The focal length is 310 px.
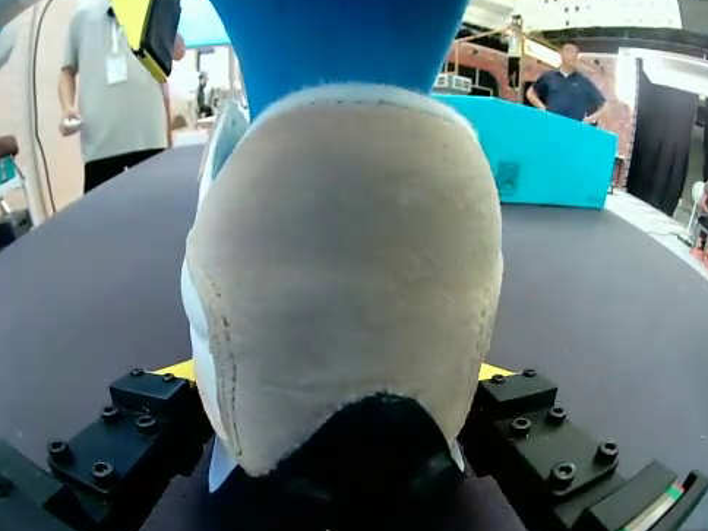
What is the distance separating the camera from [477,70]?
4.782m

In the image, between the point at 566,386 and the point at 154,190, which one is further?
the point at 154,190

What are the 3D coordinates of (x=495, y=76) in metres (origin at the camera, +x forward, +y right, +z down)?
(4.668, 2.795, -3.549)

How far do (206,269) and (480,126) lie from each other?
0.382 meters

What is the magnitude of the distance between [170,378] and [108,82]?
1.187m

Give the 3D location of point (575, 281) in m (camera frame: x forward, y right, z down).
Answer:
(0.222, 0.196, 0.018)

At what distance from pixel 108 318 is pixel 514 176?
0.465 meters

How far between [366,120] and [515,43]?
6554 millimetres

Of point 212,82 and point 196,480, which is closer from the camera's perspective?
point 196,480

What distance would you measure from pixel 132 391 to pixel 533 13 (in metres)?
7.172

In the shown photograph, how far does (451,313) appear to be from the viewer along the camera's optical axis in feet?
0.183

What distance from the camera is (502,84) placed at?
466.1 centimetres

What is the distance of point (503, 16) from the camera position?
4.201 meters

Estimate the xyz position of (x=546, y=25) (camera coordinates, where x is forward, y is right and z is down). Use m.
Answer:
(3.753, 3.928, -4.566)

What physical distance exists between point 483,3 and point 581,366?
7.125 meters

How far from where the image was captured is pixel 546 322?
0.583 feet

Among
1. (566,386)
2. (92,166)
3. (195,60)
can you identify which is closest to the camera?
(566,386)

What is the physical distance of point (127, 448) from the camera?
46 mm

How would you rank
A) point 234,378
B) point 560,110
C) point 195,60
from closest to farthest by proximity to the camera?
point 234,378 < point 560,110 < point 195,60

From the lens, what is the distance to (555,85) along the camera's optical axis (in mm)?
1700

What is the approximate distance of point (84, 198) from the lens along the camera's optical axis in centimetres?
37.0

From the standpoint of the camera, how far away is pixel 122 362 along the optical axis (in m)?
0.127

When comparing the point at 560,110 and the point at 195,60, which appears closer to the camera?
the point at 560,110
